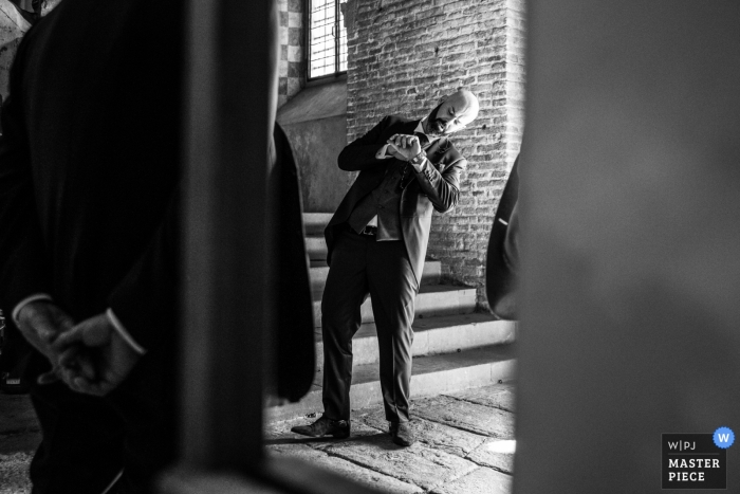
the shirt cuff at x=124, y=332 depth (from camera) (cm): 235.0
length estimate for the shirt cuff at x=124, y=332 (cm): 12.6
